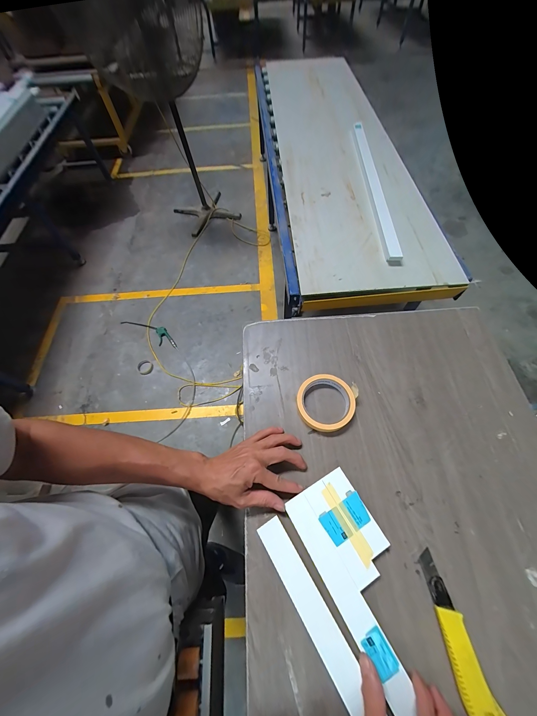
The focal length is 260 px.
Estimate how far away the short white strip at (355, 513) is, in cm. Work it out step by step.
Edge pixels: (326, 476), (378, 556)
Physical size across the line of sight ~ 14.0 cm
Size in the image = sqrt((378 - 326)**2 + (556 - 476)**2) = 95 px
Distance = focal length * physical size / size in the image = 260 * 14.0 / 95 = 38.3 cm
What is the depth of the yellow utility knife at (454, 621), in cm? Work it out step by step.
Edge pixels: (419, 556), (490, 715)
Physical size across the line of sight ~ 21.3 cm
Size in the image = sqrt((490 - 419)**2 + (715 - 556)**2) = 174 px
Distance = focal length * physical size / size in the image = 260 * 21.3 / 174 = 31.8 cm
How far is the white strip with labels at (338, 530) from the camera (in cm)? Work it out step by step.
Edge pixels: (320, 479), (379, 575)
Physical size across the line of sight ~ 16.1 cm
Size in the image = sqrt((379 - 320)**2 + (575 - 479)**2) = 113 px
Distance = focal length * physical size / size in the image = 260 * 16.1 / 113 = 37.0 cm
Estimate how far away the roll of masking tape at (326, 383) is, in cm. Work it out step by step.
Edge pixels: (296, 403), (356, 403)
Physical size across the line of sight ~ 10.4 cm
Size in the image = 356 - 296 = 60 px
Distance = focal length * physical size / size in the image = 260 * 10.4 / 60 = 45.1 cm
